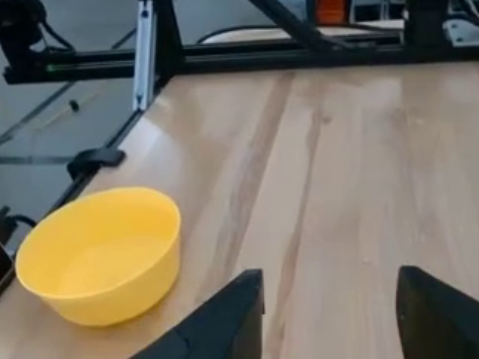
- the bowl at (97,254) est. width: 11.5 centimeters.
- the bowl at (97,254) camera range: 39.4 centimeters.
